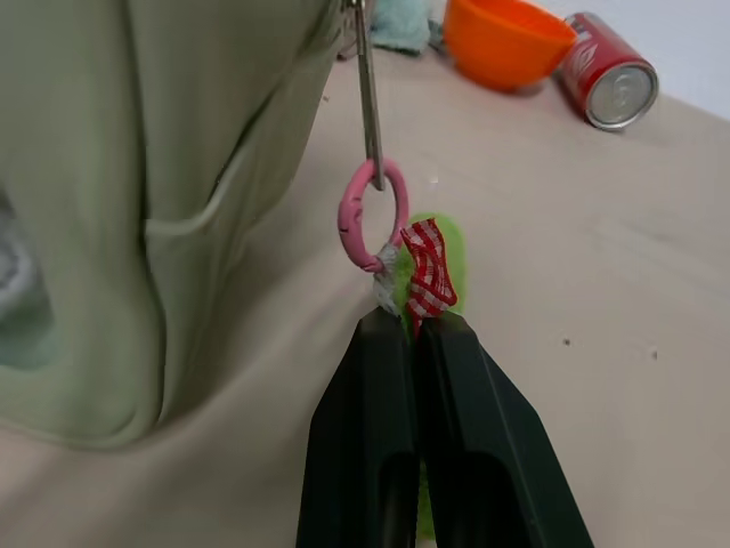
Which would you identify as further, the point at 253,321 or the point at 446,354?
the point at 253,321

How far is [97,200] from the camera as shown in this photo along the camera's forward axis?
0.07 meters

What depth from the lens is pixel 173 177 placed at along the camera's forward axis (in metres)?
0.07

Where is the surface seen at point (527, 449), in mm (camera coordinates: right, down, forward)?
(23, 24, 62)

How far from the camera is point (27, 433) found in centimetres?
11.6

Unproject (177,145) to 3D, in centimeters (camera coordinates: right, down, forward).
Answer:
(-2.8, -2.0, 7.0)

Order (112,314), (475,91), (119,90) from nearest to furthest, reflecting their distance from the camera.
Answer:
(119,90), (112,314), (475,91)

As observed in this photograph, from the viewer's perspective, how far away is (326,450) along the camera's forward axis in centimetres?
6.3

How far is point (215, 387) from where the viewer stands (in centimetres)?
13.9

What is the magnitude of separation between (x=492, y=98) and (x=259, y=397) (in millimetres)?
365

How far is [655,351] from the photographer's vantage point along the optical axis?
0.709ft

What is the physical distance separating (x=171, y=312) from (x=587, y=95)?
42.0 cm

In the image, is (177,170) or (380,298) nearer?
(177,170)

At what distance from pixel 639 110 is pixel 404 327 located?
430mm

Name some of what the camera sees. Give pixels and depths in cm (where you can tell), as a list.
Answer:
- green plush keychain (439, 246): 9.4 cm
- pink ring (373, 216)

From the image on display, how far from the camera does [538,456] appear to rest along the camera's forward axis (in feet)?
0.20

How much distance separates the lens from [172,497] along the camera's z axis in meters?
0.11

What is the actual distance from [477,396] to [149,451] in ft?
0.32
